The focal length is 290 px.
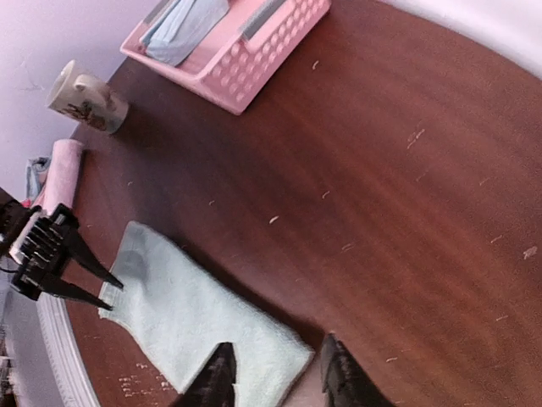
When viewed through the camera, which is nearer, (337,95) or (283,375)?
(283,375)

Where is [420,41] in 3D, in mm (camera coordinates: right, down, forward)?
(152, -168, 242)

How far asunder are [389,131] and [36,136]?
82.0 centimetres

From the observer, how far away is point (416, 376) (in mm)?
171

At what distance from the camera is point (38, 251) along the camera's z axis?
15.3 cm

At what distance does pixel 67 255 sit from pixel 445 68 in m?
0.43

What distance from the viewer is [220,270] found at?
10.84 inches

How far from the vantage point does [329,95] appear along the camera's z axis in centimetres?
27.4

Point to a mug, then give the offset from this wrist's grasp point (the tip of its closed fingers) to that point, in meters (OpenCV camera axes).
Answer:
(85, 95), offset (-0.307, -0.225, 0.278)

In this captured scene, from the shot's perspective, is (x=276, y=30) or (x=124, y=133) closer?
(x=276, y=30)

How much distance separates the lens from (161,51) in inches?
15.49

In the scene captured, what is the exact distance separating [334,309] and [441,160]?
0.489 feet

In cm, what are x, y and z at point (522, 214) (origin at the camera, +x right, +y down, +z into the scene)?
(19.1, 1.0, 16.5)

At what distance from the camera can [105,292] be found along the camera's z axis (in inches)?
13.11

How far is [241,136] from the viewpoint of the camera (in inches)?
12.22

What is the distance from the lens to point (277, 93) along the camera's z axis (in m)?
0.30

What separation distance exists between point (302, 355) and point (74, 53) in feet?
2.51

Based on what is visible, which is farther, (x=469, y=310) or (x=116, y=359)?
(x=116, y=359)
